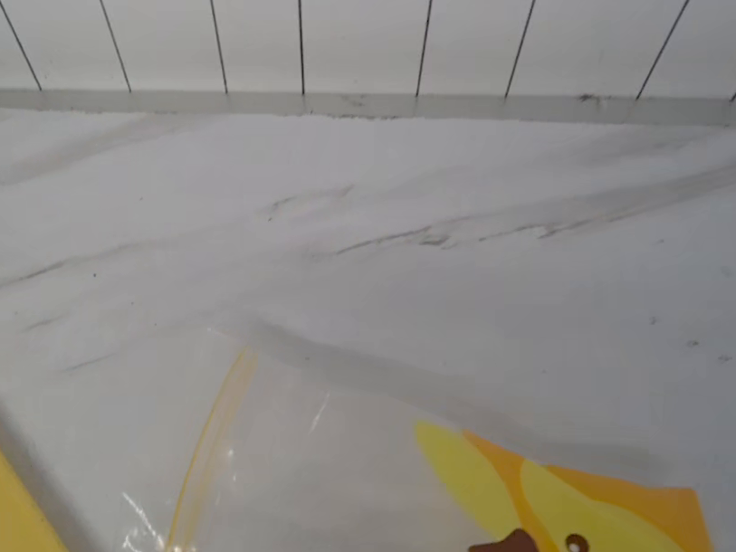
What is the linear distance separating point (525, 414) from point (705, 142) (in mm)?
192

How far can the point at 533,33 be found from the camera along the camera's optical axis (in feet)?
1.30

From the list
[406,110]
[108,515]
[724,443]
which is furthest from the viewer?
[406,110]

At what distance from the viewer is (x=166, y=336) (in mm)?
318

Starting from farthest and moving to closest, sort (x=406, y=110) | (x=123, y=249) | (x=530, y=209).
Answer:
1. (x=406, y=110)
2. (x=530, y=209)
3. (x=123, y=249)

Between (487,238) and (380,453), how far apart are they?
5.16 inches

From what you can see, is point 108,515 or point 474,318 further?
point 474,318

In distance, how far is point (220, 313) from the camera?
0.33 meters

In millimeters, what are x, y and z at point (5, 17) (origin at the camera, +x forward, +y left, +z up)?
(388, 254, 171)

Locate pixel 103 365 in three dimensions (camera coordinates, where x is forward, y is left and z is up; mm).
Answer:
(307, 144, -45)

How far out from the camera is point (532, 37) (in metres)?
0.40

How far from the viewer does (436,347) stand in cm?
32.4

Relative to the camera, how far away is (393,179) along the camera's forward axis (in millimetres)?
382

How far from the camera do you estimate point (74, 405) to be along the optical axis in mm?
293

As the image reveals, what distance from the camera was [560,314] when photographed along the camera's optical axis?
337 millimetres

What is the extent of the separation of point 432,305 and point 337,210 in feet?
0.26

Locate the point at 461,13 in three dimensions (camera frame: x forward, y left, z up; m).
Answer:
(0.387, -0.049, 0.143)

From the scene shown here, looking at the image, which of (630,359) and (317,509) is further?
(630,359)

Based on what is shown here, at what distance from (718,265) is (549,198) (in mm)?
83

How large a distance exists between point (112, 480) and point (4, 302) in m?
0.13

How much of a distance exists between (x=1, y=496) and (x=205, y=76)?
28.9 centimetres

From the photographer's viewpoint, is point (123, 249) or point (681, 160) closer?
point (123, 249)

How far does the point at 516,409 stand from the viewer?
30.9 centimetres
